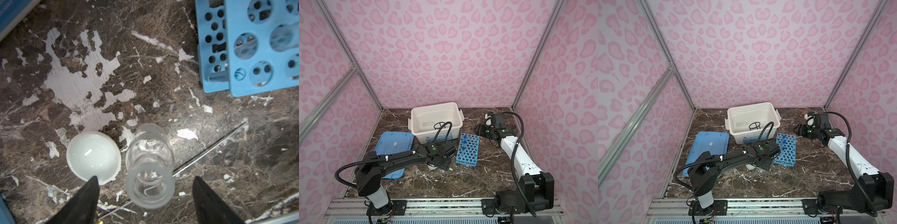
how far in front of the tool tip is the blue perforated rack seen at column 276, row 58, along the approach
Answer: That'd be 3.1 centimetres.
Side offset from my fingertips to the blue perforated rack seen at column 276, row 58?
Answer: That's 9.3 centimetres right.
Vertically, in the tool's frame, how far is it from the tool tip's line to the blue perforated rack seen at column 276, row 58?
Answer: It's 8.0 centimetres up.
